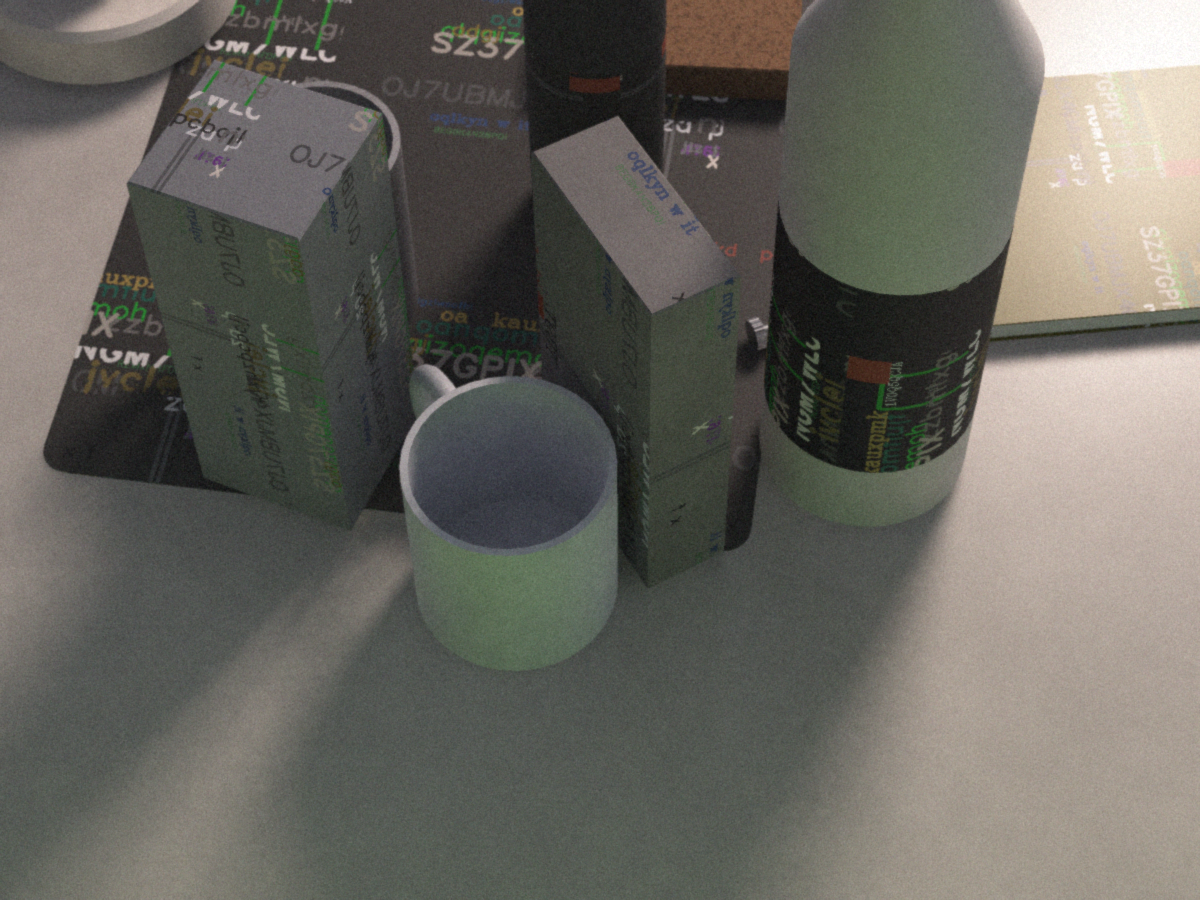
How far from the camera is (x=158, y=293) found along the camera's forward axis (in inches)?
35.29

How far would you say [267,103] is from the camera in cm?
86.6

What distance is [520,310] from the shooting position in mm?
1051

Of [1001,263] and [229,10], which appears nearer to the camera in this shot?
[1001,263]

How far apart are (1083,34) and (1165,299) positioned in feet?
0.57

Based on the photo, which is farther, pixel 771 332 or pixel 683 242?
pixel 771 332

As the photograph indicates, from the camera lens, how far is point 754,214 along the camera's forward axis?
42.57 inches

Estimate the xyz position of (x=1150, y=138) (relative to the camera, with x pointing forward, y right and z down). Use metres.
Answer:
(1.090, 0.254, -0.144)

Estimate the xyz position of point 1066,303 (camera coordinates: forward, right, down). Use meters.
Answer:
(1.036, 0.205, -0.064)

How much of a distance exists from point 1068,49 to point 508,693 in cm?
43.9

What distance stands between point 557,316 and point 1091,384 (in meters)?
0.26

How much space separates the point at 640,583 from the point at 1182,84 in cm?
37.0

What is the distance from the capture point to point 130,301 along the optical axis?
1.06 meters

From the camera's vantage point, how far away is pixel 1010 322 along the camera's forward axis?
103.0 centimetres

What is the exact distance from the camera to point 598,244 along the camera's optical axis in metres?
0.84

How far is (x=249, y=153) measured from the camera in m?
0.85

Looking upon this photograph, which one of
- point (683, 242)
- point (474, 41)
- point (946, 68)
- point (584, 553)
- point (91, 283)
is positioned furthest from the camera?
point (474, 41)
